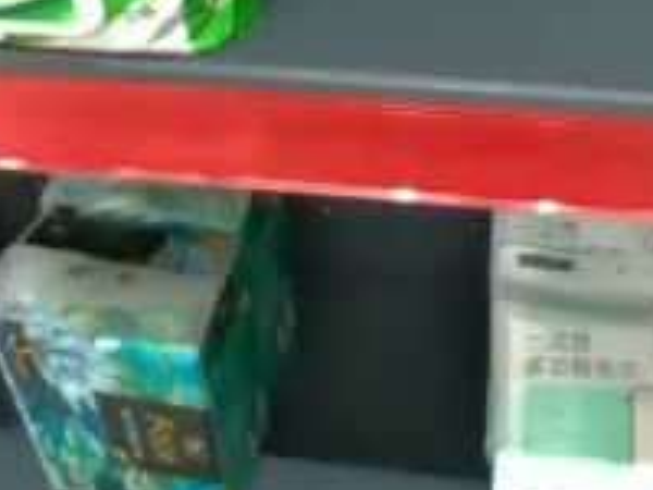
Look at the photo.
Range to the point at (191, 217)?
approximately 0.700 m
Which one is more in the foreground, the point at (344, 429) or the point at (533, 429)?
the point at (533, 429)
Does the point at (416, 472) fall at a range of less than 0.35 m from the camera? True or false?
false
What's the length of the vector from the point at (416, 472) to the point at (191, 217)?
approximately 0.260 m
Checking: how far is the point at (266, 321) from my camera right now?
approximately 0.788 m
